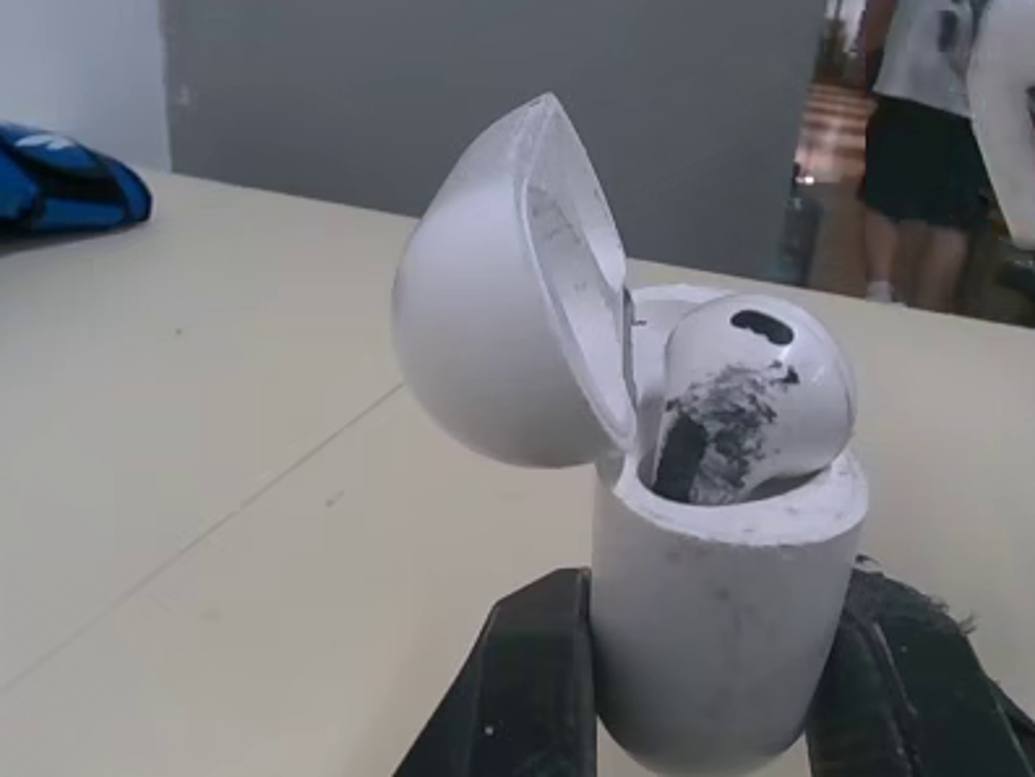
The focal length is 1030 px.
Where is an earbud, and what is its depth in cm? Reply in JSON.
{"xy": [762, 400], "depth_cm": 7.0}
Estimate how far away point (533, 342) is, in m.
0.066
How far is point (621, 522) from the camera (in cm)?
7.2
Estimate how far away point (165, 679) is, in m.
0.239
